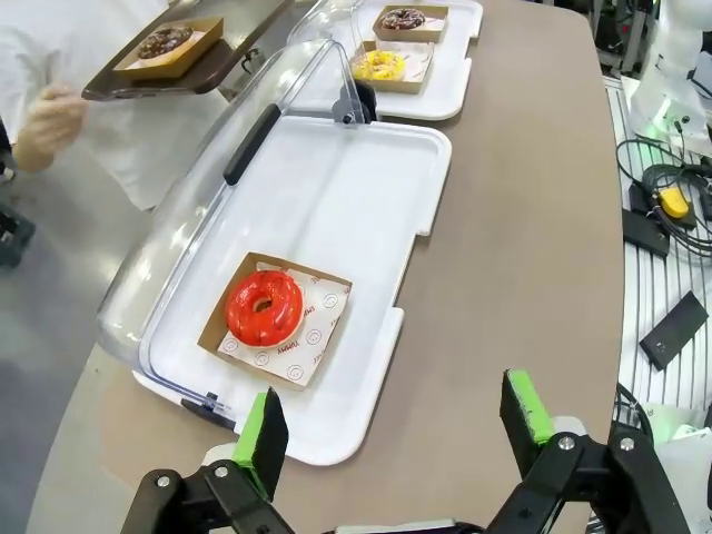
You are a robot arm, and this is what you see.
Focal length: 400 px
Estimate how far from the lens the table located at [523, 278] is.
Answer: 468 mm
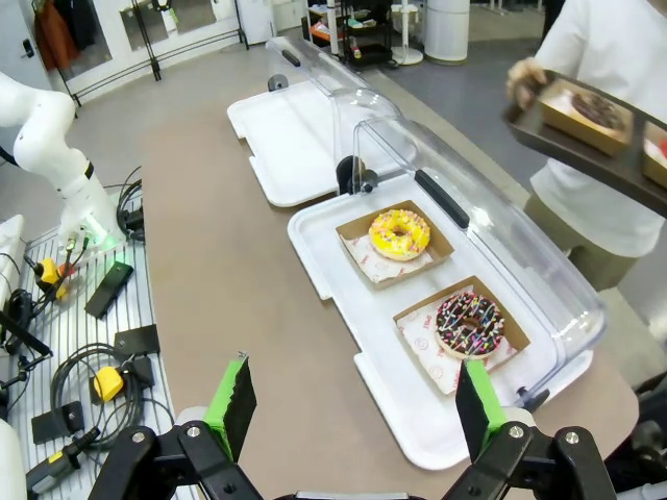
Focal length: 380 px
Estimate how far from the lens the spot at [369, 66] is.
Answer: 2761 mm
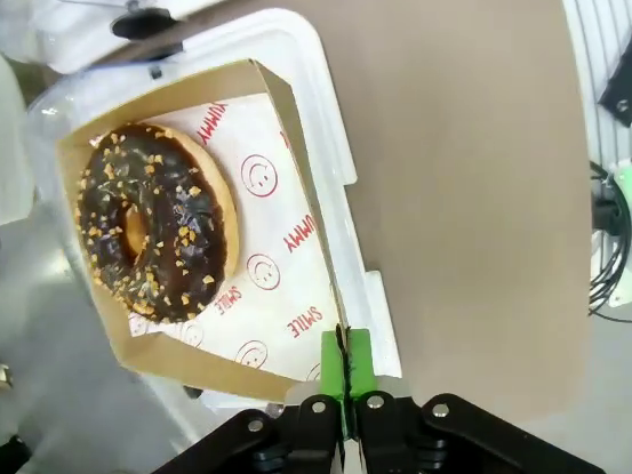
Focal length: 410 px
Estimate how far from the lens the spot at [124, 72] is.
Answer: 373 mm
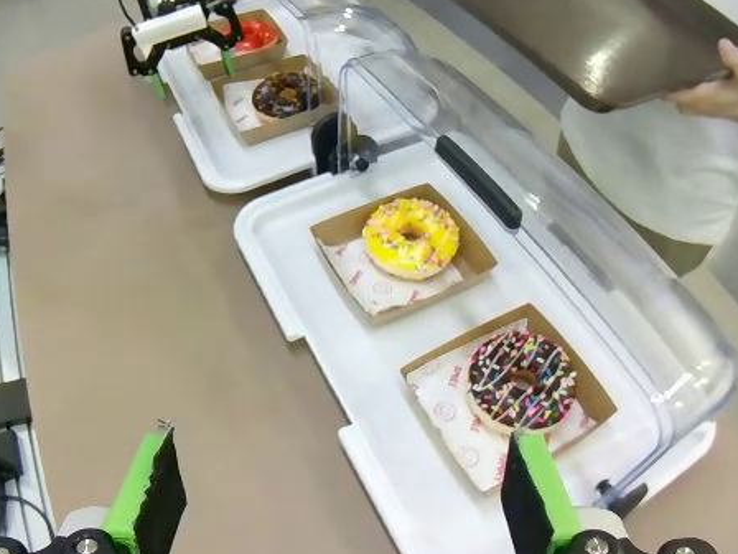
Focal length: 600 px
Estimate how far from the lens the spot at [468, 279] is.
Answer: 577 mm
